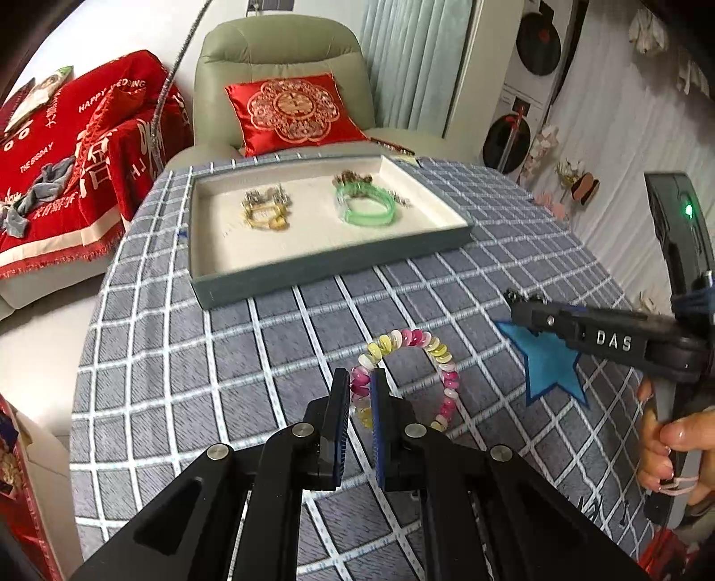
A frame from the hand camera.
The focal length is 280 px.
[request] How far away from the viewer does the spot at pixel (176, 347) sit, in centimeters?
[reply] 17.7 centimeters
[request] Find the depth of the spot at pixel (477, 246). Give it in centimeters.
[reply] 32.1 centimeters
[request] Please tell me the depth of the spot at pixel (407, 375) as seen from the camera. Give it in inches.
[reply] 7.6 inches
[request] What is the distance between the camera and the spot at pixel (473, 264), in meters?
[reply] 0.294 meters
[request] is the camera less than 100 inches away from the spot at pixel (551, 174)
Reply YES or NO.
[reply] YES
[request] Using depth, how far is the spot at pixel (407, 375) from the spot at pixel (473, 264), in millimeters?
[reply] 169 millimeters
